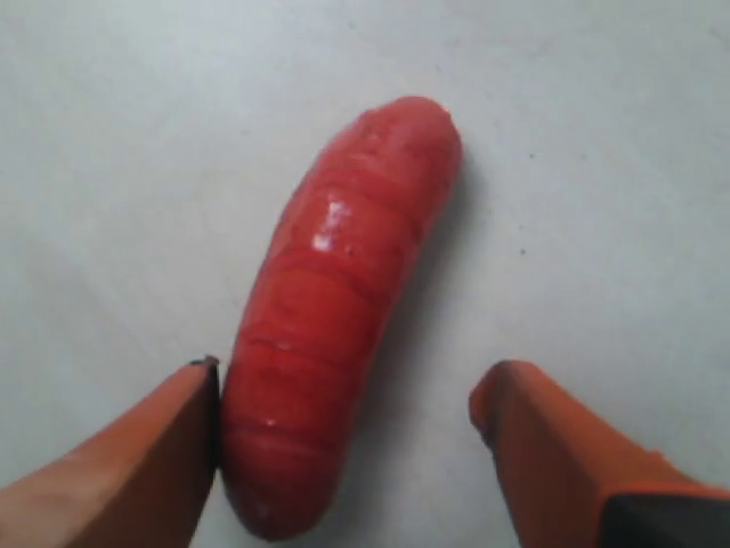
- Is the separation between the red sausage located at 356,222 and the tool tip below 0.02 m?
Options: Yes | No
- No
